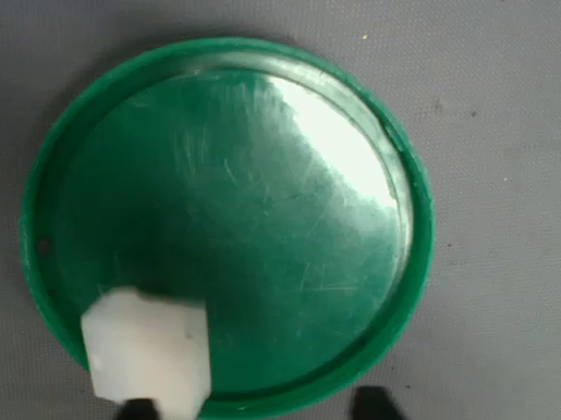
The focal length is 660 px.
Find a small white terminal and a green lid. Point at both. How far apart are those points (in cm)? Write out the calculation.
Small white terminal: at (146, 354), depth ≈ 13.6 cm
Green lid: at (232, 218), depth ≈ 14.3 cm
Gap across the image ≈ 3.4 cm
Depth gap = 14.3 - 13.6 = 0.7 cm
Total distance = sqrt(gap across the image^2 + depth gap^2) = sqrt(3.4^2 + 0.7^2) = 3.5 cm
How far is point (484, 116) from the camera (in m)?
0.139
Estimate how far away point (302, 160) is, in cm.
13.9
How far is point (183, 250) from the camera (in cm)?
14.6
